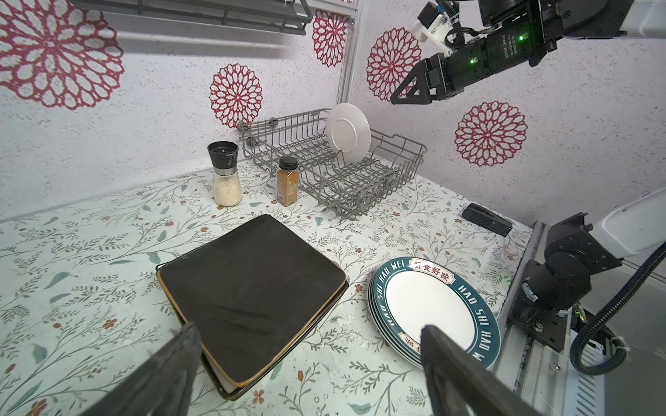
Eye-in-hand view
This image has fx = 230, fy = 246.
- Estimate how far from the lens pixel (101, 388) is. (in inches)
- Seen from the camera, pixel (101, 388) lies at a depth of 10.6 in.
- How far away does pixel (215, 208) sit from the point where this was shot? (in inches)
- In this image, the depth of pixel (215, 208) is roughly 21.4 in.
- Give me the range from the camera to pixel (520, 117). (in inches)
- The range from the camera to pixel (520, 117) is 24.1 in.
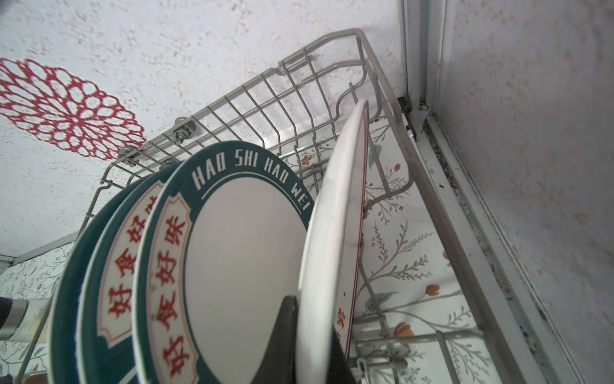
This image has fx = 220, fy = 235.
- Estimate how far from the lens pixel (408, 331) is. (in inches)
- Seen from the camera, pixel (408, 331) lies at a depth of 6.9 in.
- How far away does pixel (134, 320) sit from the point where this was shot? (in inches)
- In this image, the depth of pixel (134, 320) is roughly 2.9 in.
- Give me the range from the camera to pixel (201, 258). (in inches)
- The range from the camera to pixel (201, 258) is 4.3 in.
